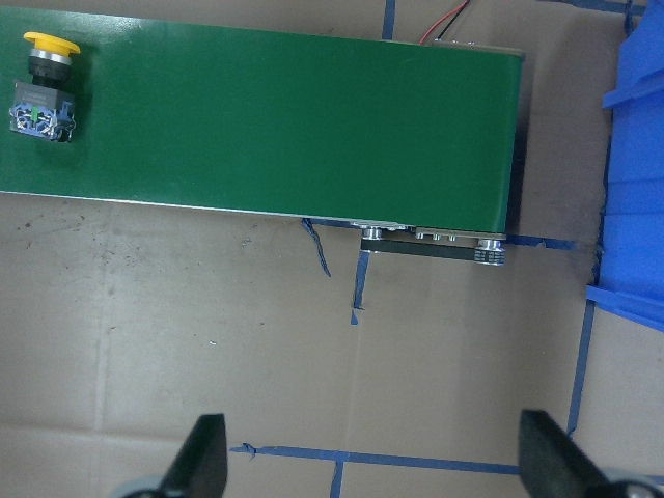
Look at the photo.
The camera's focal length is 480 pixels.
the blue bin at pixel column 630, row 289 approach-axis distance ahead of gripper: 27.5 centimetres
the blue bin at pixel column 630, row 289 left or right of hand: right
